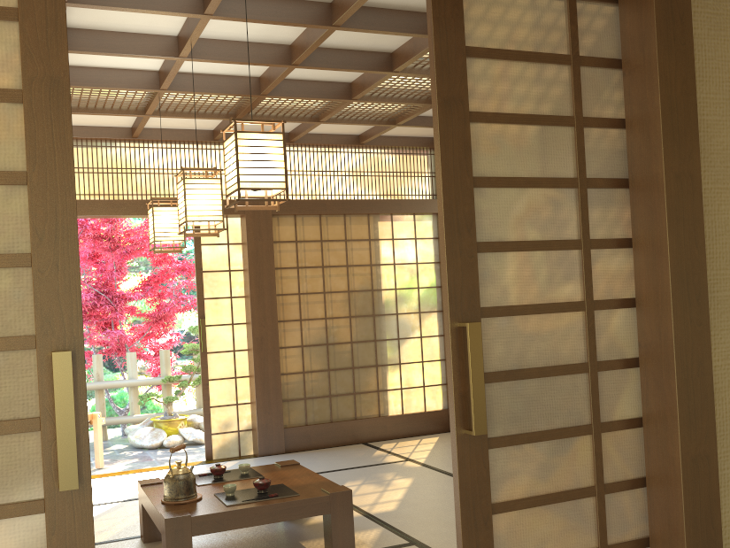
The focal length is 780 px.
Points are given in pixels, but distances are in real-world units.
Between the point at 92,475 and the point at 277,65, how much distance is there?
3.91m

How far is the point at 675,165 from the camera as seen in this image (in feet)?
7.35

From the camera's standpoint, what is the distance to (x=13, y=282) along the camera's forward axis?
170cm

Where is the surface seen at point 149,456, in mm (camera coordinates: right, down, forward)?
(-2233, 1885, 8015)

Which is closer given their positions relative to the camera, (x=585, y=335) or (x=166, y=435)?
(x=585, y=335)

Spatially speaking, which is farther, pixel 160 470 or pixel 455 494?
pixel 160 470

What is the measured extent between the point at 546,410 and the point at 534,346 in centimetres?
19

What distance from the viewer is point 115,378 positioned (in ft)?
41.9

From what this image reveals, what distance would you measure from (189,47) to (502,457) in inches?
133

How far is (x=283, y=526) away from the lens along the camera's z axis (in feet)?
15.7

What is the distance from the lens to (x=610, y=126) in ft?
7.81

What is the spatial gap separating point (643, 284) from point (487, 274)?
0.49 meters

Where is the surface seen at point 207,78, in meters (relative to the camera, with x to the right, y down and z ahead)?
(-1.12, -1.38, 5.58)

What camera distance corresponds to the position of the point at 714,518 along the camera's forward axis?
2.23 m

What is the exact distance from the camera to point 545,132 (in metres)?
2.29

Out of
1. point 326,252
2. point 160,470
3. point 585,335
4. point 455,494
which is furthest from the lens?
point 326,252

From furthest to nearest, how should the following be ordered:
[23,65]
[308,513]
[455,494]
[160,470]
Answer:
[160,470] > [308,513] > [455,494] > [23,65]

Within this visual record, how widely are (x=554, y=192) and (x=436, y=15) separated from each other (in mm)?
599

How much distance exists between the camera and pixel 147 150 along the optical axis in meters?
6.97

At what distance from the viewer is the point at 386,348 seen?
25.6 feet

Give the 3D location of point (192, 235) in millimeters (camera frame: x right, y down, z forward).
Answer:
(-989, -222, 4485)

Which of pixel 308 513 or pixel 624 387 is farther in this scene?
pixel 308 513

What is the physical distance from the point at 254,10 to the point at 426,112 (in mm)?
2964
